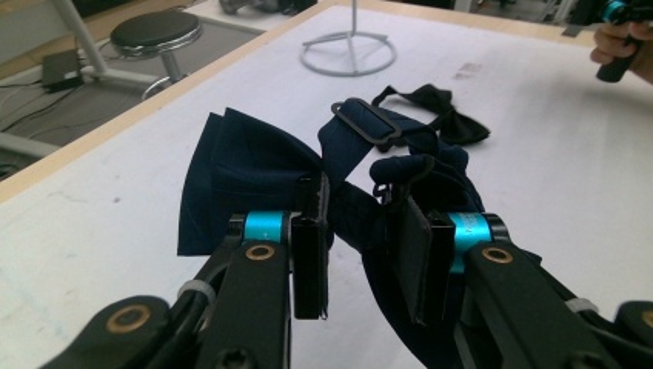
Could you work out the distance between pixel x=37, y=157 and pixel x=165, y=102 in mm? Return JSON.
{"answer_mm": 1264}
What's the range from the camera to pixel x=515, y=96 in mm? Return JSON.
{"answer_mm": 383}
Order pixel x=103, y=196 and pixel x=165, y=102 by distance to the camera: which is closest? Return JSON.
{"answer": "pixel x=103, y=196"}
Find the distance between pixel x=515, y=96 and pixel x=247, y=80. In mm, please. Return JSON.
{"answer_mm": 329}
What depth would a depth sensor at the camera report for pixel x=37, y=157 in mm? Return JSON.
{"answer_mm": 1315}
